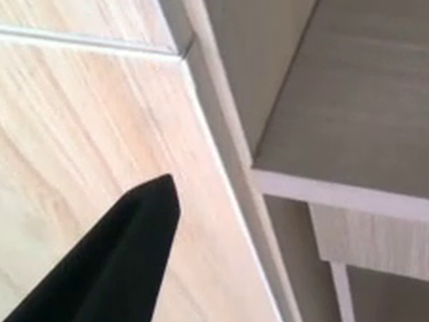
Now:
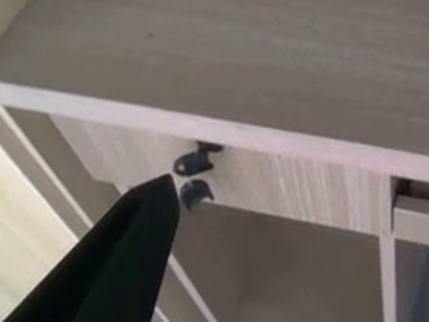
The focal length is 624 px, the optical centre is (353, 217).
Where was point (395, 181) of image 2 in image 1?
out of view
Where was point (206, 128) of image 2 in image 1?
out of view
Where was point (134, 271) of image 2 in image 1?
on the gripper
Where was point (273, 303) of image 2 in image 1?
out of view
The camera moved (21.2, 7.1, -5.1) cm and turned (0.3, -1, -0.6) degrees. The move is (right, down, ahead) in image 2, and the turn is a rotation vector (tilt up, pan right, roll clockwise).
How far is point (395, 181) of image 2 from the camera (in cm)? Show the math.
Match in image 1: out of view, so can't triangulate
Depth ≈ 45.0 cm
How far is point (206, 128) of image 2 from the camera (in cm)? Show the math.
Match in image 1: out of view, so can't triangulate
Depth ≈ 39.3 cm
